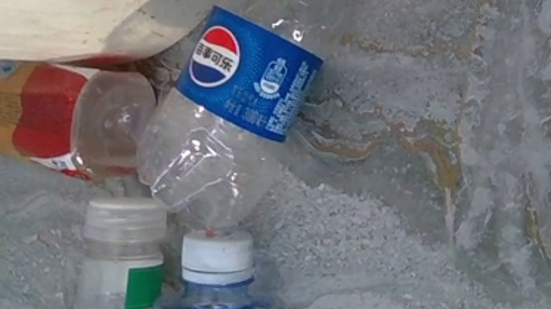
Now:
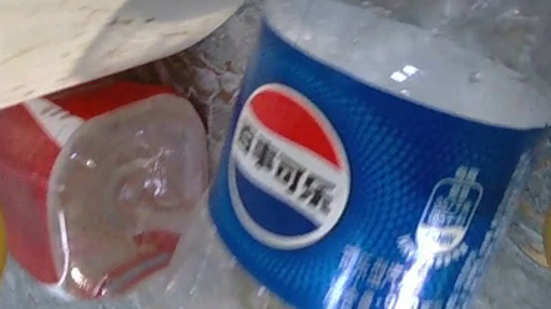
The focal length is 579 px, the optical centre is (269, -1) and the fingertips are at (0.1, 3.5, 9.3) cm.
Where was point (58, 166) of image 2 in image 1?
[85, 87]
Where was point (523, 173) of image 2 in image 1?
[305, 74]
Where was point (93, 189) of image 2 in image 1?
[97, 109]
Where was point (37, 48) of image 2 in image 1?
[108, 9]
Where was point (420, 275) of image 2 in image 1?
[260, 101]
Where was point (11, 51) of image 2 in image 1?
[100, 6]
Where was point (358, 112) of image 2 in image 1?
[245, 33]
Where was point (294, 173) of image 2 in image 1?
[218, 57]
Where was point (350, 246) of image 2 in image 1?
[236, 84]
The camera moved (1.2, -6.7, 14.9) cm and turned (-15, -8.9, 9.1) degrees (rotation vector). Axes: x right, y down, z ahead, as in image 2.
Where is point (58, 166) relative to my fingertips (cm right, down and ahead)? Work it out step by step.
Same point in image 1: (85, 87)
Lens distortion: small
Without the rotation = (85, 87) rotated by (15, 8.9, -9.1) degrees = (185, -46)
Shift in y = -46 - 166 = -212 px
Pixels from centre = -46 - (-1) = -45 px
Depth = (focal length * move down - pixels from centre * move ahead) / shift = (579 * (-6.7) - (-45) * 14.9) / (-212) = (-3879.3 - (-670.5)) / (-212) = -3208.8 / (-212) = 15.1 cm
Right of the camera = (x - centre x) * depth / focal length = (58 - 269) * 15.1 / 579 = -5.5 cm
Down from the camera = (y - centre y) * depth / focal length = (166 - (-1)) * 15.1 / 579 = 4.4 cm
Offset = (right, down, depth) - fingertips = (-5.5, 4.4, 15.1) - (0.1, 3.5, 9.3) = (-5.6, 0.9, 5.8) cm
Between the fingers? no
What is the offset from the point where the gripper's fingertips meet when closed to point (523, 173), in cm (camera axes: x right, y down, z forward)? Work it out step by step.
Same point in image 1: (305, 74)
Lens distortion: small
Without the rotation = (305, 74) rotated by (15, 8.9, -9.1) degrees = (397, -92)
Shift in y = -92 - 173 = -265 px
Pixels from centre = -92 - (-1) = -91 px
Depth = (focal length * move down - pixels from centre * move ahead) / shift = (579 * (-6.7) - (-91) * 14.9) / (-265) = (-3879.3 - (-1355.9)) / (-265) = -2523.4 / (-265) = 9.5 cm
Right of the camera = (x - centre x) * depth / focal length = (523 - 269) * 9.5 / 579 = 4.2 cm
Down from the camera = (y - centre y) * depth / focal length = (173 - (-1)) * 9.5 / 579 = 2.9 cm
Offset = (right, down, depth) - fingertips = (4.2, 2.9, 9.5) - (0.1, 3.5, 9.3) = (4.1, -0.6, 0.2) cm
Between the fingers? maybe
